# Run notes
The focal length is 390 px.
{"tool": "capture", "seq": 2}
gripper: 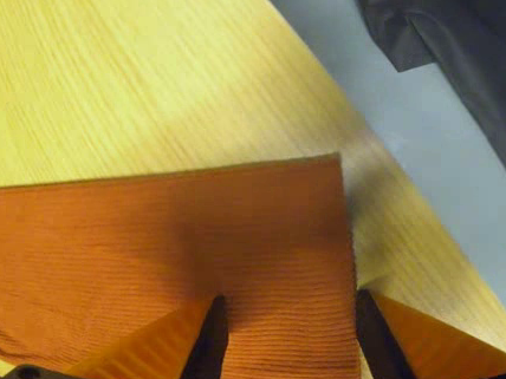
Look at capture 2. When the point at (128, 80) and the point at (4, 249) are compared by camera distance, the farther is the point at (4, 249).
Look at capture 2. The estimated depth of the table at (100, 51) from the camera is 122 mm.
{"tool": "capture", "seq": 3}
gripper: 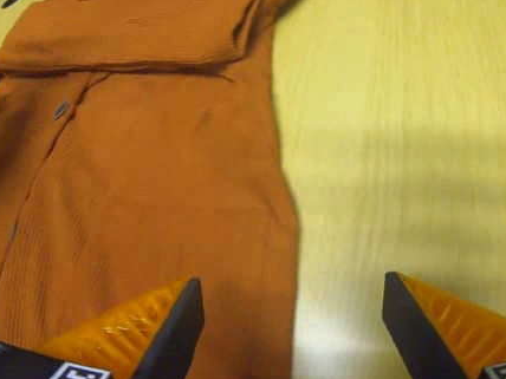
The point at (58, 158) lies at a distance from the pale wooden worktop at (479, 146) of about 294 mm.
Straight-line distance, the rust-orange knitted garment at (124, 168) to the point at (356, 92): 167 mm.
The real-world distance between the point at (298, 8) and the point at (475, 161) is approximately 214 mm.
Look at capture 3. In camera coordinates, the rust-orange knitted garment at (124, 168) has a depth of 249 mm.
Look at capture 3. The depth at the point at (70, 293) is 210 mm.
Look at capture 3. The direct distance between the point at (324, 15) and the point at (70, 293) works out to 306 mm.
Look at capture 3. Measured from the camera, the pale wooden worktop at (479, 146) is 200 mm away.
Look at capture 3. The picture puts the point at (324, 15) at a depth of 286 mm.
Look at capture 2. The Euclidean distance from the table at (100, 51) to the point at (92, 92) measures 17 mm.
